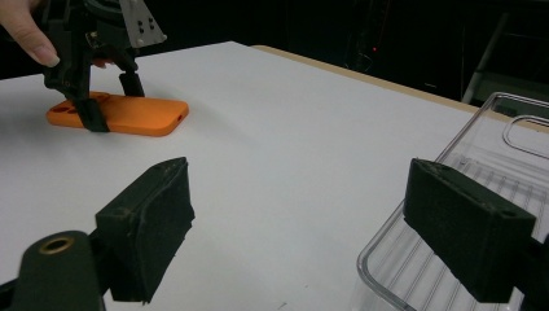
Along the viewing direction, how far away is the spot at pixel (394, 223)?
approximately 12.1 cm
How far away does the spot at pixel (471, 205) sit from the point where this was shot?
approximately 7.0 cm
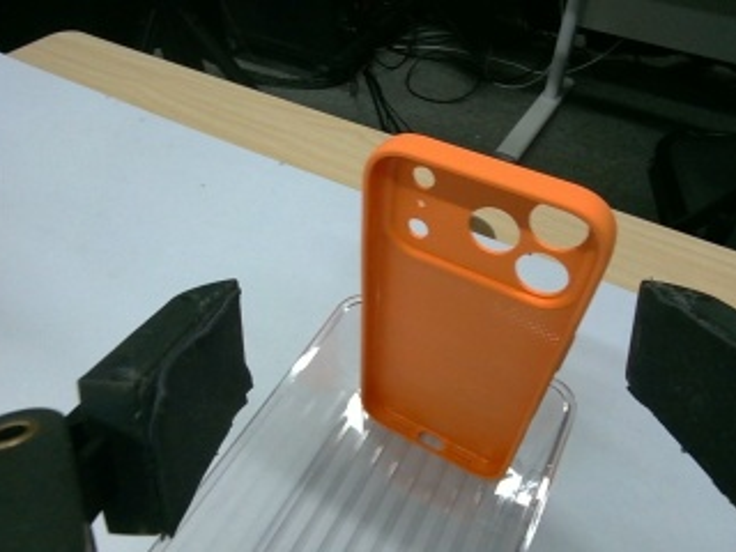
Along the viewing direction, how far away is the spot at pixel (596, 51)?
approximately 159.2 cm
How far away does the spot at pixel (141, 525) sit from the point where this was shot?
approximately 6.9 cm
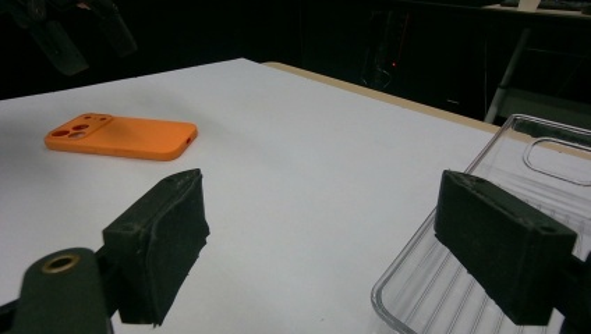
Along the viewing direction, how far away is the spot at pixel (312, 291)?
approximately 19.5 cm
How far away does the spot at pixel (204, 166) sit from the point where this was shot?
approximately 31.3 cm
